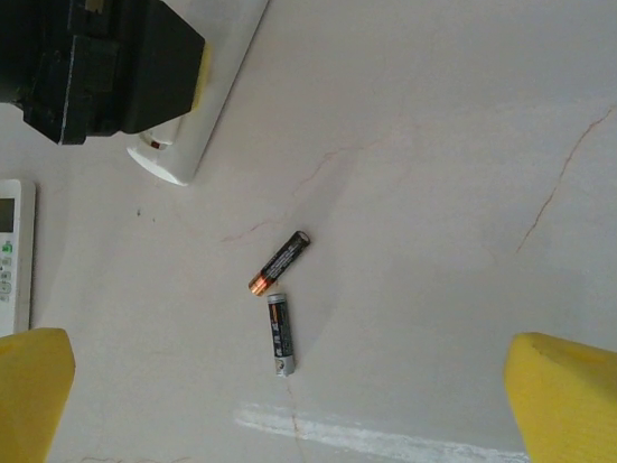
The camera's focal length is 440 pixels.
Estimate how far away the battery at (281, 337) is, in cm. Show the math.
True span ≈ 4.4 cm
Edges: (276, 294), (286, 376)
Span in pixels = √((286 − 276)² + (376 − 294)²) = 83 px
Depth = focal length × true span / span in pixels = 440 × 4.4 / 83 = 23.3 cm
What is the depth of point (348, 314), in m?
0.226
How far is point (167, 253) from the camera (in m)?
0.283
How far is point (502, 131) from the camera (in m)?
0.200
